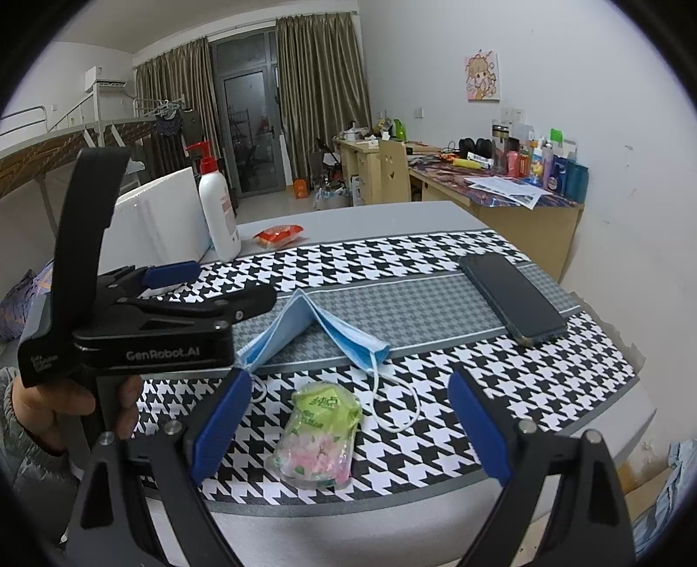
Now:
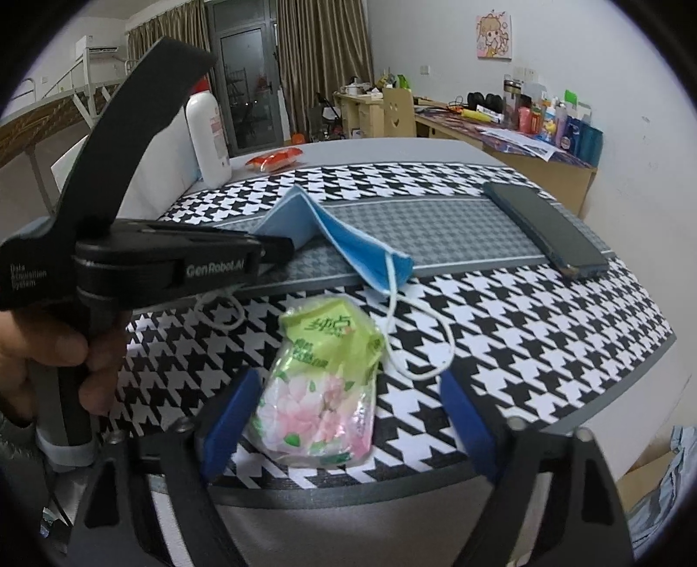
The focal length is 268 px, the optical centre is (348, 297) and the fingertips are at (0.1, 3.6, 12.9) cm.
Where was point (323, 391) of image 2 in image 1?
[320, 442]
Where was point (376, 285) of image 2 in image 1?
[360, 364]
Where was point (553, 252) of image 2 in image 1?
[511, 324]
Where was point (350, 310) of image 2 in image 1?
[337, 393]
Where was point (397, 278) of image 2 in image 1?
[377, 359]
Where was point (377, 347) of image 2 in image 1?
[355, 415]
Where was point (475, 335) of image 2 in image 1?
[430, 403]
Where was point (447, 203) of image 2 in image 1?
[424, 283]
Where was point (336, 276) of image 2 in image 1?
[330, 358]
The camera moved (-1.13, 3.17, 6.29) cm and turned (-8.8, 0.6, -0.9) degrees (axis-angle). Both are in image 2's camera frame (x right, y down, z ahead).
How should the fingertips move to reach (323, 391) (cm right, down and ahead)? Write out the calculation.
In image 1: (320, 442)
Lens distortion: too large to triangulate
Depth by eye ≈ 10.2 cm
Right of the camera = (x − centre x) × depth ÷ focal length = (323 − 348) × 10.2 ÷ 268 = -1.0 cm
Down from the camera = (y − centre y) × depth ÷ focal length = (391 − 297) × 10.2 ÷ 268 = 3.6 cm
From the fingertips = (right, down, depth) − fingertips = (-1.0, 3.6, 10.2) − (0.1, 3.6, 12.9) = (-1.1, 0.0, -2.7) cm
Between the fingers? maybe
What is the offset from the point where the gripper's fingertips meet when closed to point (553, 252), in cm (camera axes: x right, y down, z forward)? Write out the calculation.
In image 1: (511, 324)
Lens distortion: too large to triangulate
Depth by eye ≈ 17.3 cm
Right of the camera ≈ 17.1 cm
Down from the camera ≈ -3.7 cm
From the fingertips = (right, down, depth) − fingertips = (17.1, -3.7, 17.3) − (0.1, 3.6, 12.9) = (17.0, -7.3, 4.4) cm
Between the fingers? no
